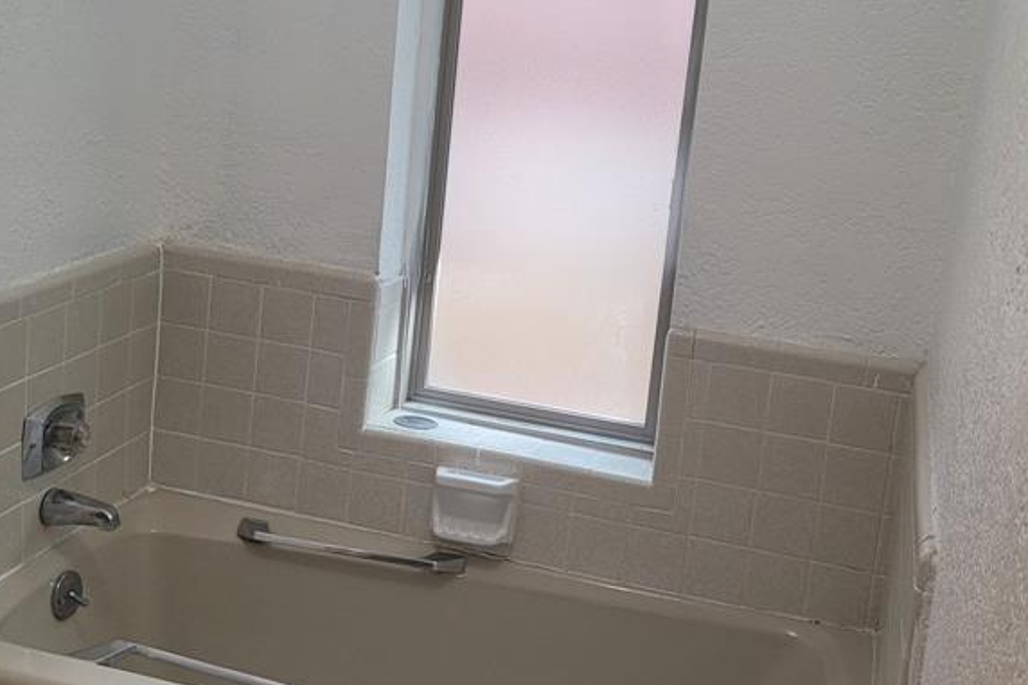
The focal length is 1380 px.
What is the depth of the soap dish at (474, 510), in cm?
260.4
